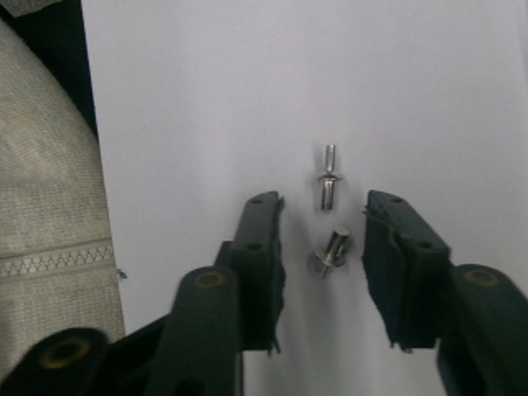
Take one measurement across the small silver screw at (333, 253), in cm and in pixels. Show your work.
Physical span ≈ 1.6 cm
Edge pixels: (317, 273), (349, 235)
Apparent span = √((349 - 317)² + (273 - 235)²) = 50 px
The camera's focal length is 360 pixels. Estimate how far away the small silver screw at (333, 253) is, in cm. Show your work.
Distance from the camera = focal length × physical span / apparent span = 360 × 1.6 / 50 = 11.5 cm
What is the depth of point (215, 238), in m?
0.113
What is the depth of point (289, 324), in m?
0.112
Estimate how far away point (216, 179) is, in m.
0.113
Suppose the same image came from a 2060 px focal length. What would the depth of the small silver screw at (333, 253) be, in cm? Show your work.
Distance from the camera = focal length × physical span / apparent span = 2060 × 1.6 / 50 = 65.9 cm
